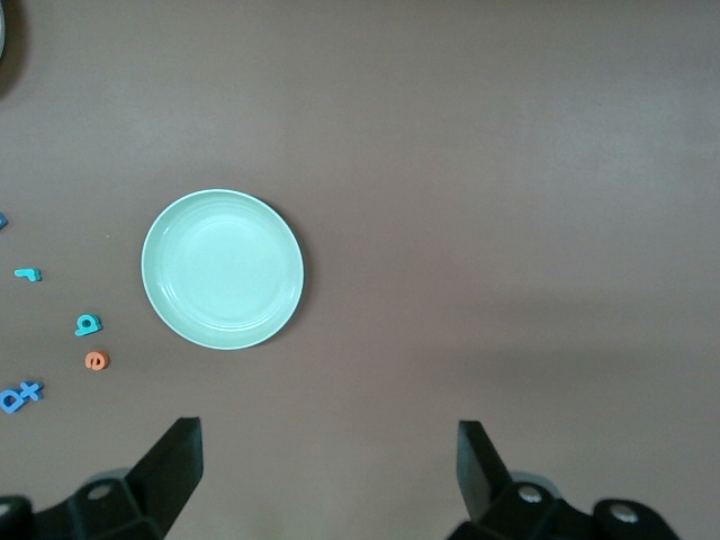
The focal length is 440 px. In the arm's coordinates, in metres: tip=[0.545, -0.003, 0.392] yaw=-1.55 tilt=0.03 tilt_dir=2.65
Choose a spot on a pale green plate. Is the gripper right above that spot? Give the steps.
Pale green plate: at (221, 264)
Going straight down, the gripper lands at: (356, 273)
Error right in the image ≈ -0.171 m
Error up in the image ≈ 0.014 m
Image right, in the arm's axes = (cos(yaw), sin(yaw)) = (cos(-1.55), sin(-1.55)) = (0.021, -1.000)
Image up, in the arm's axes = (-sin(yaw), cos(yaw)) = (1.000, 0.021)
Move = error right * image right + error up * image up = -0.171 * (0.021, -1.000) + 0.014 * (1.000, 0.021) = (0.010, 0.171) m
New position = tip + move = (0.545, -0.003) + (0.010, 0.171) = (0.555, 0.168) m
Length of the move = sqrt(0.010^2 + 0.171^2) = 0.171 m
Lined up (within 0.02 m)? 0.171 >= 0.02, so no
